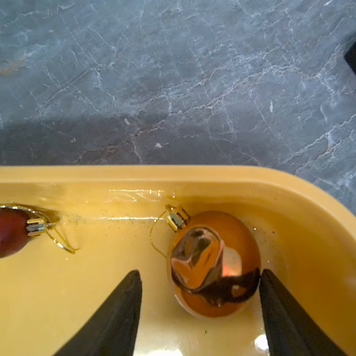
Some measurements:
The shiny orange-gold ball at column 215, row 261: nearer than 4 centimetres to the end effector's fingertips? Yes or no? yes
